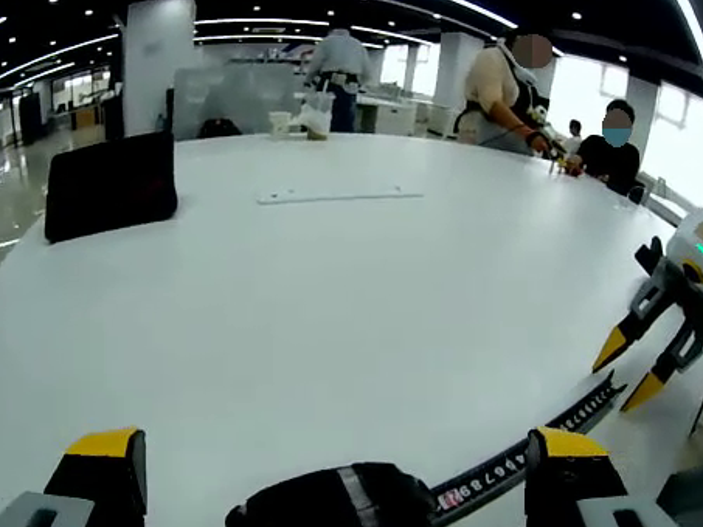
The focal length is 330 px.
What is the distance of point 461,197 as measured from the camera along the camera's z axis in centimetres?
63.7

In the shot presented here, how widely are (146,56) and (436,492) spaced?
5235 mm

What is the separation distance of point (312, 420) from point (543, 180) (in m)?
1.11

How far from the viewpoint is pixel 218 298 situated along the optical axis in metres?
0.30

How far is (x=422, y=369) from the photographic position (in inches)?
9.89

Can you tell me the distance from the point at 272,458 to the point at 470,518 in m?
0.13

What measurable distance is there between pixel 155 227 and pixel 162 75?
15.811 ft

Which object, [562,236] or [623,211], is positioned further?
[623,211]

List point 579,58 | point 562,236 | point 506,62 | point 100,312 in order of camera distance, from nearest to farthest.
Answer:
point 100,312
point 562,236
point 506,62
point 579,58

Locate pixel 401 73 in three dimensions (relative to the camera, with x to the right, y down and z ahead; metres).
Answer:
(0.976, -3.742, 5.642)

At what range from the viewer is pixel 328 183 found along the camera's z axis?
603mm

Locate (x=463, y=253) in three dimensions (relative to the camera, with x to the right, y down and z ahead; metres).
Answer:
(0.151, -0.015, 0.427)

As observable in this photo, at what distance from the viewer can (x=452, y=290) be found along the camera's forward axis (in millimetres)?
351

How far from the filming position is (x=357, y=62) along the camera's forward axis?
254.6 cm

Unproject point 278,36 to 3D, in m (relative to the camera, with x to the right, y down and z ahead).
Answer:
(-1.361, -4.376, 5.095)

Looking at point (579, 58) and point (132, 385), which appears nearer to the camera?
point (132, 385)

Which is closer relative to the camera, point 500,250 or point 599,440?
point 599,440

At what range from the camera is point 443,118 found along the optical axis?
4.98m

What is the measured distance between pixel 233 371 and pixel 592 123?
5.82 metres

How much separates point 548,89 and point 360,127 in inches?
158.97

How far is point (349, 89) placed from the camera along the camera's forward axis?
263.3cm

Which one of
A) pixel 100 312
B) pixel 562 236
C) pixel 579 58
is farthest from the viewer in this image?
pixel 579 58

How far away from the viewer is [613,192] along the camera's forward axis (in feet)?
3.96
